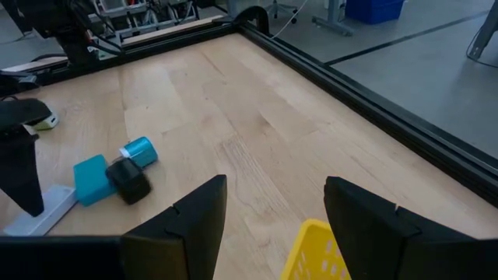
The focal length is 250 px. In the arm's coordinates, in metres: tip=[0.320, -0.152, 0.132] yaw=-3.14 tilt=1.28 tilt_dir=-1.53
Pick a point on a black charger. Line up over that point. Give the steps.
Black charger: at (125, 174)
Where the gripper would land: (281, 267)
Error right in the picture ≈ -0.153 m
Error up in the picture ≈ 0.113 m
Picture right, in the arm's axes = (cos(yaw), sin(yaw)) = (cos(-3.14), sin(-3.14)) = (-1.000, -0.002)
Picture up, in the arm's axes = (-sin(yaw), cos(yaw)) = (0.002, -1.000)
Move = error right × picture right + error up × picture up = -0.153 × (-1.000, -0.002) + 0.113 × (0.002, -1.000) = (0.153, -0.113) m
Goal = tip + move = (0.320, -0.152) + (0.153, -0.113) = (0.473, -0.265) m
Length of the move = √(0.153² + (-0.113)²) = 0.190 m
Lined up before the move (within 0.02 m)? 0.190 ≥ 0.02, so no
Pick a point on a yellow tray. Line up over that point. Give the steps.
Yellow tray: at (315, 261)
Where the gripper would land: (281, 267)
Error right in the picture ≈ 0.026 m
Error up in the picture ≈ 0.017 m
Picture right, in the arm's axes = (cos(yaw), sin(yaw)) = (cos(-3.14), sin(-3.14)) = (-1.000, -0.002)
Picture up, in the arm's axes = (-sin(yaw), cos(yaw)) = (0.002, -1.000)
Move = error right × picture right + error up × picture up = 0.026 × (-1.000, -0.002) + 0.017 × (0.002, -1.000) = (-0.026, -0.017) m
Goal = tip + move = (0.320, -0.152) + (-0.026, -0.017) = (0.294, -0.169) m
Length of the move = √((-0.026)² + (-0.017)²) = 0.031 m
Lined up before the move (within 0.02 m)? 0.031 ≥ 0.02, so no
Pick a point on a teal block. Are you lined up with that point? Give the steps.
Teal block: at (94, 187)
Where the gripper would land: (281, 267)
Error right in the picture ≈ -0.194 m
Error up in the picture ≈ 0.111 m
Picture right, in the arm's axes = (cos(yaw), sin(yaw)) = (cos(-3.14), sin(-3.14)) = (-1.000, -0.002)
Picture up, in the arm's axes = (-sin(yaw), cos(yaw)) = (0.002, -1.000)
Move = error right × picture right + error up × picture up = -0.194 × (-1.000, -0.002) + 0.111 × (0.002, -1.000) = (0.194, -0.111) m
Goal = tip + move = (0.320, -0.152) + (0.194, -0.111) = (0.514, -0.263) m
Length of the move = √(0.194² + (-0.111)²) = 0.224 m
Lined up (within 0.02 m)? 0.224 ≥ 0.02, so no
